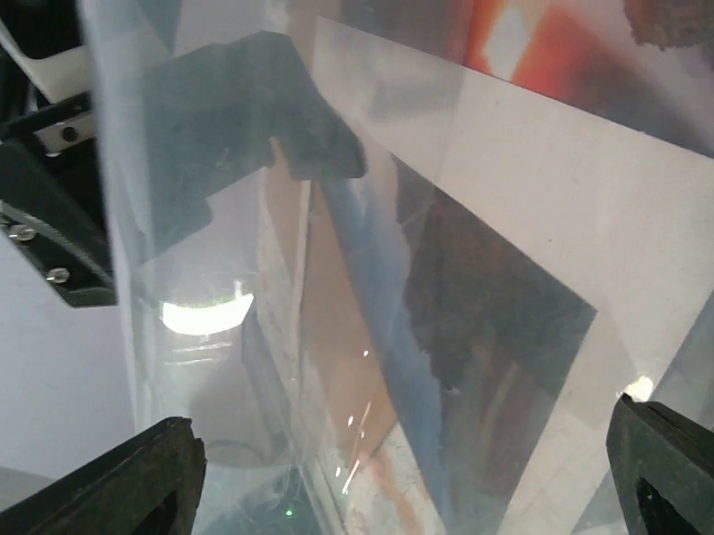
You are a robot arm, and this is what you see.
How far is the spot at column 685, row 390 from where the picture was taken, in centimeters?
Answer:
The depth is 11.7 cm.
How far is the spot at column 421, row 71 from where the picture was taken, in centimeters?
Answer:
The depth is 21.5 cm.
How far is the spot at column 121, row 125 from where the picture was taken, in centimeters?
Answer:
The depth is 21.1 cm.
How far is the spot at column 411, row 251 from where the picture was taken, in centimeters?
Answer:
The depth is 23.9 cm.
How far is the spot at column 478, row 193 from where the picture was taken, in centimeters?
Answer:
The depth is 18.6 cm.
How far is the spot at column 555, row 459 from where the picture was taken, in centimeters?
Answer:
The depth is 16.2 cm.
